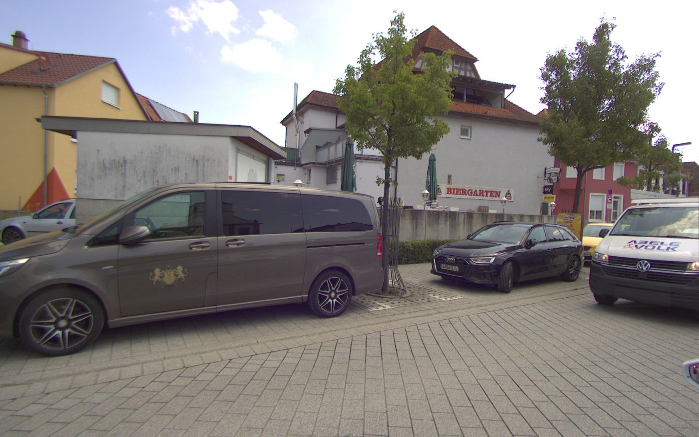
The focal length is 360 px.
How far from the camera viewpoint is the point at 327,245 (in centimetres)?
537

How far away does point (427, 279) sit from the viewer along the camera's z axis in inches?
328

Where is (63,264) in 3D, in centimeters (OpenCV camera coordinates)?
(-300, 43, 373)

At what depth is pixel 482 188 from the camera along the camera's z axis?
22.7 metres

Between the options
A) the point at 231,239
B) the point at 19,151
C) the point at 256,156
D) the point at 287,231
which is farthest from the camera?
the point at 19,151

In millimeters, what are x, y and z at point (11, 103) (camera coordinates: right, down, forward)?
(-17148, -5688, 18057)

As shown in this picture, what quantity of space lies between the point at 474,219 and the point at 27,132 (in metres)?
22.2

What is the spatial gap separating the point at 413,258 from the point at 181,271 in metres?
8.33

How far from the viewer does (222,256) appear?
4.53 metres

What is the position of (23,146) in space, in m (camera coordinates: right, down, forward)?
(-16.69, -3.67, 18.22)

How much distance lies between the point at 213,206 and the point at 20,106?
68.7 feet

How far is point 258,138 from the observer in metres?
10.2

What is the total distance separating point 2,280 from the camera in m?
3.54

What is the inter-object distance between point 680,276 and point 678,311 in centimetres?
65

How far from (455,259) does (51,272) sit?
21.9 ft

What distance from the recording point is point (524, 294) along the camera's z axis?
7.22m

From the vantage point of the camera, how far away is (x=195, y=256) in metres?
4.40

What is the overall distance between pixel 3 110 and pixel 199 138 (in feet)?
55.8

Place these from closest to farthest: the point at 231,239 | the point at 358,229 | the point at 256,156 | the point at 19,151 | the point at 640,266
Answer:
the point at 231,239
the point at 358,229
the point at 640,266
the point at 256,156
the point at 19,151

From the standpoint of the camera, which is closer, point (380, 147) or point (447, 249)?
point (380, 147)

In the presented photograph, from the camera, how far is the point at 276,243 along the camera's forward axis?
190 inches

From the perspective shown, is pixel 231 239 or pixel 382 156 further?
pixel 382 156
